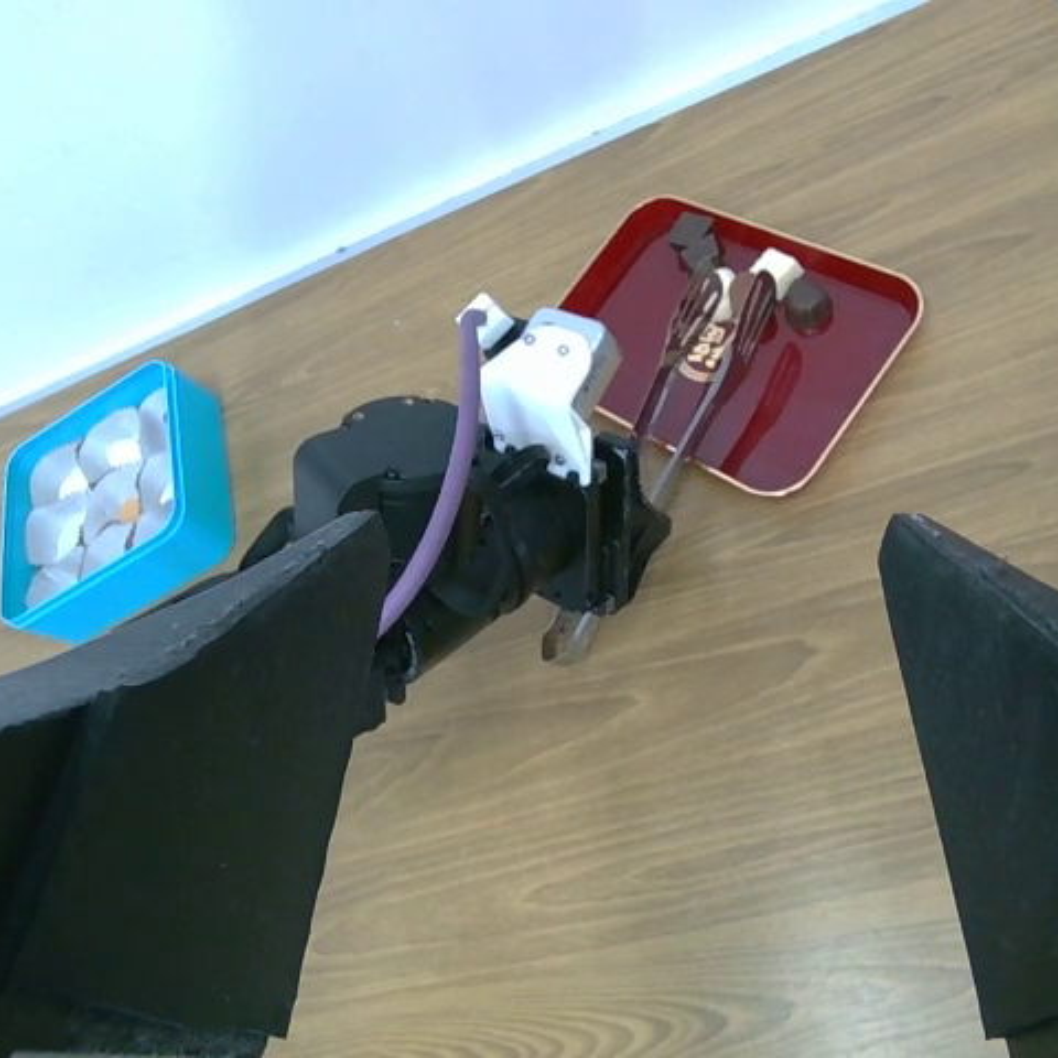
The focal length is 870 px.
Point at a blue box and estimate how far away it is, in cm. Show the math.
Pixel: (199, 538)
Edge pixels: (0, 581), (224, 436)
Size in pixels = sqrt((224 - 0)^2 + (581 - 436)^2) = 267 px
Actual size: about 18.9 cm
Distance from the camera = focal length * actual size / size in pixels = 870 * 18.9 / 267 = 61.6 cm
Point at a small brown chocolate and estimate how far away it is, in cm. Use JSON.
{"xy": [805, 303], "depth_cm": 49.8}
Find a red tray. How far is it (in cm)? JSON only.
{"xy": [781, 424], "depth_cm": 48.3}
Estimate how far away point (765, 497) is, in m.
0.466
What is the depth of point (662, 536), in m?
0.466
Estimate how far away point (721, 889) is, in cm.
39.2
